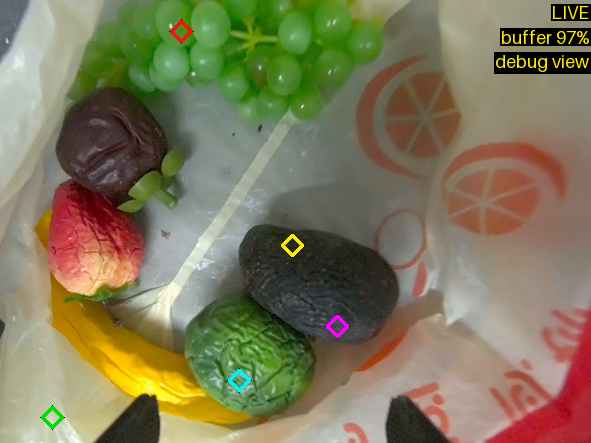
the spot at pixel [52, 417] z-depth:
155 mm.
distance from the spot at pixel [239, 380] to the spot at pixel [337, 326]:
55 mm.
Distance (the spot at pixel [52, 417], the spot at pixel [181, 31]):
190 mm.
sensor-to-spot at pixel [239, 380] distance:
159 mm.
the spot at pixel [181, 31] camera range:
155 mm.
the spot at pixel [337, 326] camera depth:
154 mm.
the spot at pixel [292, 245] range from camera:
164 mm.
